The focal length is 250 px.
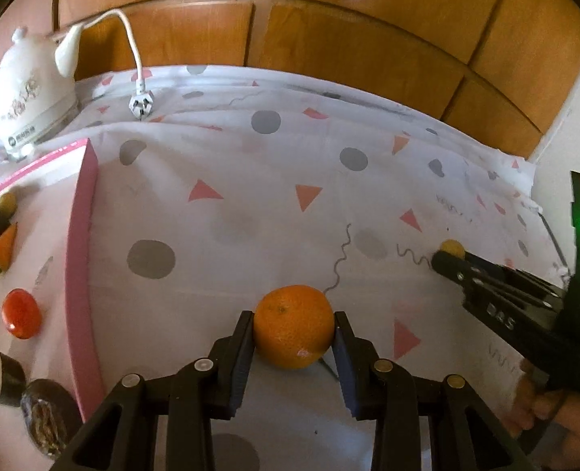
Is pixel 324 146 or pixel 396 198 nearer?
pixel 396 198

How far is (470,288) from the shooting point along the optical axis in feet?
0.38

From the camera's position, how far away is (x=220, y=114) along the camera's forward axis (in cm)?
23.7

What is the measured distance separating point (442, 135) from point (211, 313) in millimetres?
473

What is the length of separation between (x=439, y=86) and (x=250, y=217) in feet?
1.45

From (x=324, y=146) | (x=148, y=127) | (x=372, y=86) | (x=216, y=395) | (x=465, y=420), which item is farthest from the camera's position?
(x=372, y=86)

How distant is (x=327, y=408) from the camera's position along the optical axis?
10.2cm

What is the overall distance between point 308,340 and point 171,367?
7.0 cm

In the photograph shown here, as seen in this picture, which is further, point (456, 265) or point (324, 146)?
point (324, 146)

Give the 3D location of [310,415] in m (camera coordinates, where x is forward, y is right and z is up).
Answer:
(0.098, 0.010, -0.088)

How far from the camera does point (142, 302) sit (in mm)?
115

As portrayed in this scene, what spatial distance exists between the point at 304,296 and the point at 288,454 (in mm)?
80

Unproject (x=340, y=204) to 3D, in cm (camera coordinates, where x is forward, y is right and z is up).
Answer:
(20.3, 4.2, 2.6)

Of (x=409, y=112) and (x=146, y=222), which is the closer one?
(x=146, y=222)

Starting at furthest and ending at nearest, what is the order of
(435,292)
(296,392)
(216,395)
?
(435,292) > (296,392) > (216,395)

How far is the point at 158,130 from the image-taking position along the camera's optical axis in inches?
7.83

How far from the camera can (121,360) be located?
93 millimetres

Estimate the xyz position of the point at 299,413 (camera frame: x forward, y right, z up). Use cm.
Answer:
(9.8, 0.4, -8.7)

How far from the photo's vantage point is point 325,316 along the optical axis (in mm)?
102

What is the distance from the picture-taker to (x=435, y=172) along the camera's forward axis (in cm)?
28.0

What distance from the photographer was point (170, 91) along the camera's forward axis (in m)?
0.29

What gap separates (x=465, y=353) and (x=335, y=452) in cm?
12.2

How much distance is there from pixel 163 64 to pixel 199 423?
17.60 inches
